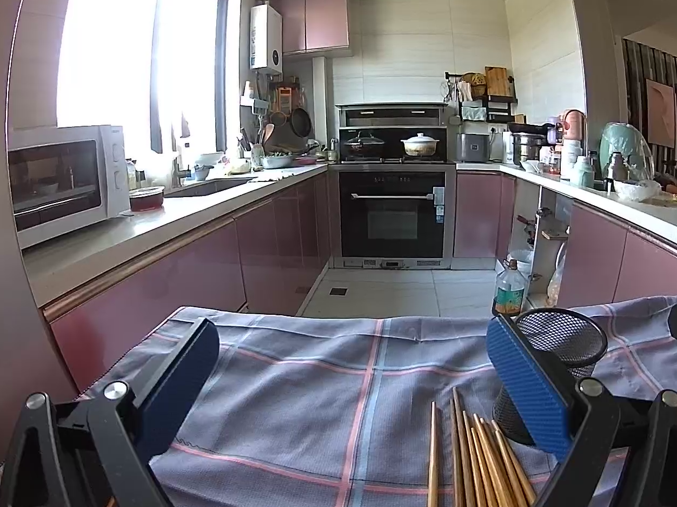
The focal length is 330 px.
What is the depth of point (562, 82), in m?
1.578
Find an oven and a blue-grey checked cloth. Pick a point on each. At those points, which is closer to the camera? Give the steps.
Oven: at (396, 208), depth ≈ 231.7 cm
Blue-grey checked cloth: at (294, 466), depth ≈ 20.7 cm
Comparison: 20.7 < 231.7
Answer: blue-grey checked cloth
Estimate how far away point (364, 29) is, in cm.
251.2
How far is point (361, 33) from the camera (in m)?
2.527
